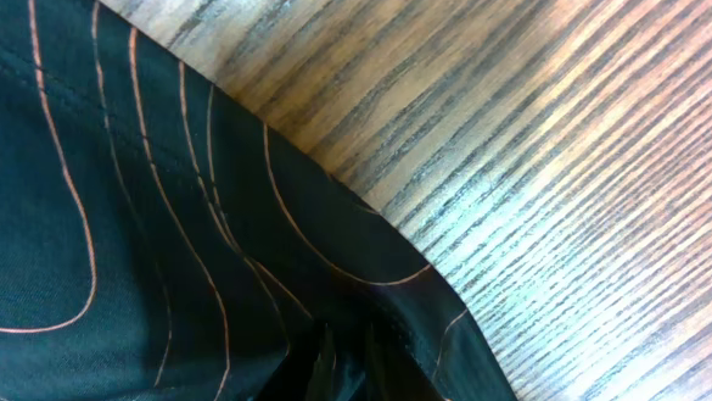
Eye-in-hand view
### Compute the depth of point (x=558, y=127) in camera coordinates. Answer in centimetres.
8.4 centimetres

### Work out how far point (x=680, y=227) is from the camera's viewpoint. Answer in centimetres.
9.6 centimetres

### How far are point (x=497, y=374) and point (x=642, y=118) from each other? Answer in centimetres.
7.2 centimetres

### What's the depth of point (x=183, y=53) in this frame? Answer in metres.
0.072 metres

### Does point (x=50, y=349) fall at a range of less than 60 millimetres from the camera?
no

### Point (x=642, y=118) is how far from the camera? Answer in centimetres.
8.5 centimetres

